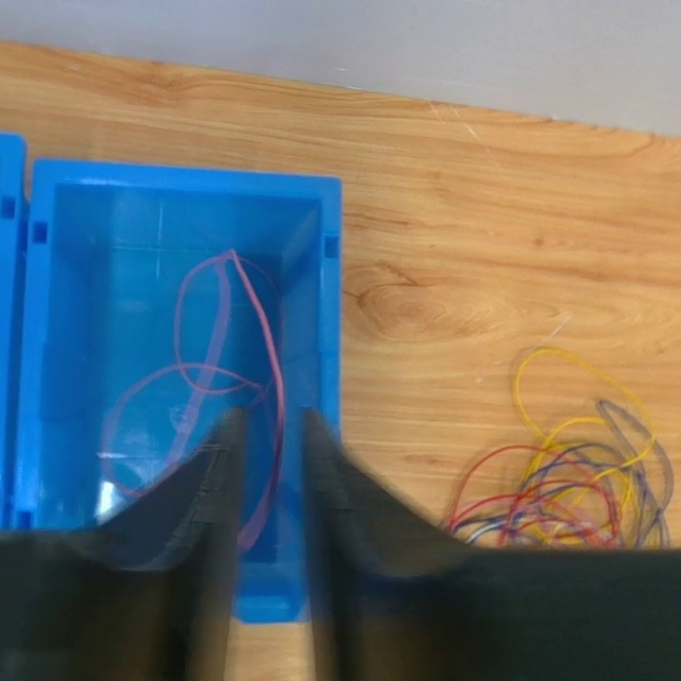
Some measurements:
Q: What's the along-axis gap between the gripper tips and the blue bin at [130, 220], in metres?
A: 0.199 m or so.
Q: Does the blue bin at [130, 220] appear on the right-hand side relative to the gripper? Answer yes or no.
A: no
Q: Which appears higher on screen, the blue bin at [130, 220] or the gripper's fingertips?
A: In the picture, the blue bin at [130, 220] appears higher than the gripper's fingertips.
